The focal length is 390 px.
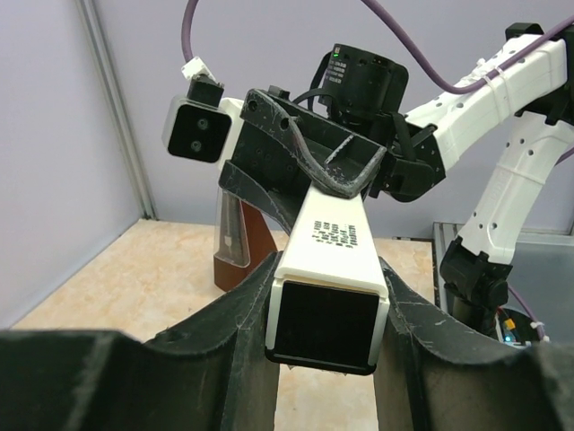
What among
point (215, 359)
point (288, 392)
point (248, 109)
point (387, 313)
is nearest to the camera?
point (215, 359)

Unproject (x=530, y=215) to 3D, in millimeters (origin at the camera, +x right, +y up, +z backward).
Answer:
(523, -1, -782)

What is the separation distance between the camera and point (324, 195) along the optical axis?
0.186 metres

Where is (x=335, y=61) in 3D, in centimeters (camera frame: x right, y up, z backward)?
(4.2, 12.9, -32.2)

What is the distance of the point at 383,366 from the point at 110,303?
0.732 meters

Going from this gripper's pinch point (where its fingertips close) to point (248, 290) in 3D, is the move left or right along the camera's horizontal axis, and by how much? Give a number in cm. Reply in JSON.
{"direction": "left", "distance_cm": 2.5}

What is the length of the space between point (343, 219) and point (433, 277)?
62.5 centimetres

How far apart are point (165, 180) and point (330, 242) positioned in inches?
37.24

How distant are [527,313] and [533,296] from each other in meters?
0.051

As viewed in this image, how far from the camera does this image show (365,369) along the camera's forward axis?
0.097 meters

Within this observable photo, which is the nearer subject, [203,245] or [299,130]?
[299,130]

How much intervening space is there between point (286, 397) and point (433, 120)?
1.313 feet

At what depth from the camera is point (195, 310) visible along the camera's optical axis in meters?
0.696

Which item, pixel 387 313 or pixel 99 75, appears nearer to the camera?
pixel 387 313

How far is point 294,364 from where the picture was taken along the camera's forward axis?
10.0 centimetres

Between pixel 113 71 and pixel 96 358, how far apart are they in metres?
0.987

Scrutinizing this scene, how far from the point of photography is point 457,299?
54.6cm

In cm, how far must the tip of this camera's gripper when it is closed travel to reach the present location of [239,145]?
16.1

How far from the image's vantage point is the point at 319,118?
0.838 feet

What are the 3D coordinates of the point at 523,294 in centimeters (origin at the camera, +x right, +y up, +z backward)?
(41.2, -13.7, -63.5)

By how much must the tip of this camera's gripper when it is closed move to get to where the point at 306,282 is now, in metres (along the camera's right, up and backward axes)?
(-0.010, 0.003, 0.052)

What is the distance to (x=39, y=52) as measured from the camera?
748 millimetres

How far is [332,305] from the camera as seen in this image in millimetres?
96

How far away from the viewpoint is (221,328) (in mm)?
81

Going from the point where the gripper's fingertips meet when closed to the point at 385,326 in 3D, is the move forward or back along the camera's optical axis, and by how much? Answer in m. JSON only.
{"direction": "back", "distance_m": 0.055}

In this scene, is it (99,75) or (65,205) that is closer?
(65,205)

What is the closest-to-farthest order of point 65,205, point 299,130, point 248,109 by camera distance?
point 299,130, point 248,109, point 65,205
